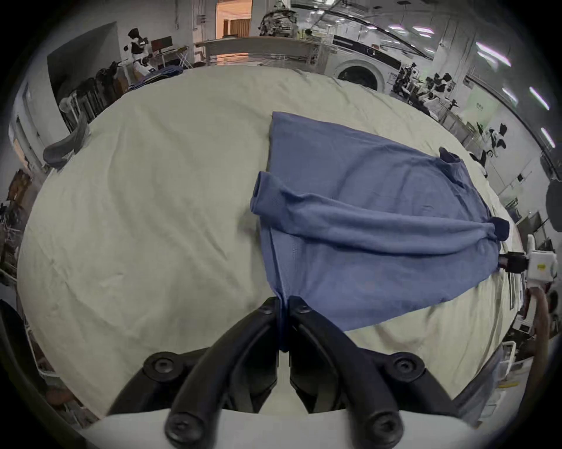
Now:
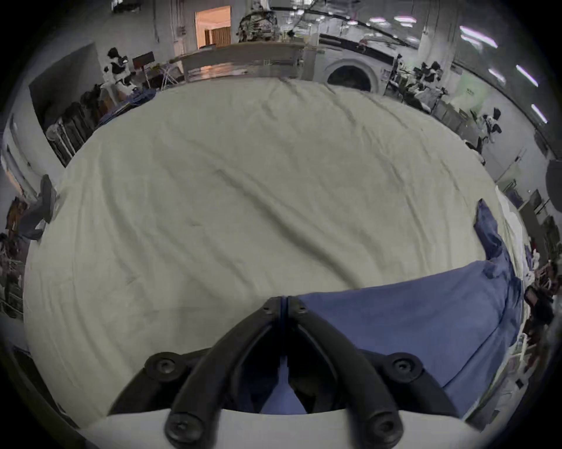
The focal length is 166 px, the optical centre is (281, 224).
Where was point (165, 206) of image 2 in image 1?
[207, 123]
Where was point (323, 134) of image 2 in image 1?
[320, 103]
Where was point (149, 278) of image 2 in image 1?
[189, 153]
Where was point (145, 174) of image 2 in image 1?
[189, 110]
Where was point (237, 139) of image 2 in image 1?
[259, 98]
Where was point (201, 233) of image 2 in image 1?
[233, 133]
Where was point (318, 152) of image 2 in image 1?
[314, 110]
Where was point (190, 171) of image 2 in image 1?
[225, 109]
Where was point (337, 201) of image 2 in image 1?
[323, 132]
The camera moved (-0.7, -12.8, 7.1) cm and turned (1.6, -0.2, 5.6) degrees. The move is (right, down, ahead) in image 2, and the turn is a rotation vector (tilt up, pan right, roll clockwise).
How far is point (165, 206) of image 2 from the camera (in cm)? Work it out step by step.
Same point in image 1: (207, 123)
Lens distortion: too large to triangulate
Depth ≈ 15.7 cm
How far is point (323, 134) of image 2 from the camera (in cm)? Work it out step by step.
Same point in image 1: (320, 103)
Lens distortion: too large to triangulate
Depth ≈ 24.7 cm
